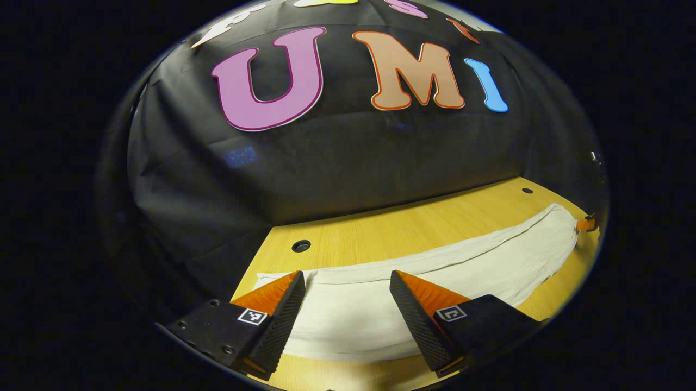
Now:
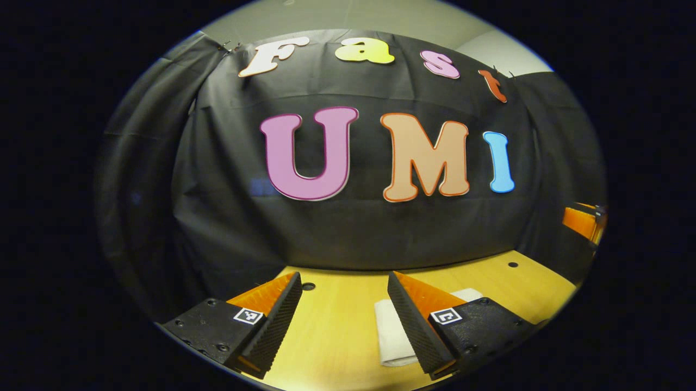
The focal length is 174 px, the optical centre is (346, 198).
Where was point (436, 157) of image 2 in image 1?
[423, 69]
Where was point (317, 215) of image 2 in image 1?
[291, 143]
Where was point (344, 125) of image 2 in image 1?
[310, 41]
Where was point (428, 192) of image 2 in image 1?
[423, 101]
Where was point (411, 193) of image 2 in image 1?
[404, 101]
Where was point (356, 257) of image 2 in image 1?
[353, 193]
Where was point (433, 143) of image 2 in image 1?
[416, 56]
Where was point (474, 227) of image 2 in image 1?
[480, 147]
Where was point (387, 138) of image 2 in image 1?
[364, 50]
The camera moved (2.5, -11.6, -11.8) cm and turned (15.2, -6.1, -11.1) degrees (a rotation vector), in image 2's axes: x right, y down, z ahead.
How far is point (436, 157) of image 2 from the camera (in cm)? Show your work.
Match in image 1: (423, 69)
Lens distortion: too large to triangulate
Estimated depth ≈ 50.7 cm
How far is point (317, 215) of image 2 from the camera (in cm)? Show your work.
Match in image 1: (291, 143)
Lens distortion: too large to triangulate
Estimated depth ≈ 54.6 cm
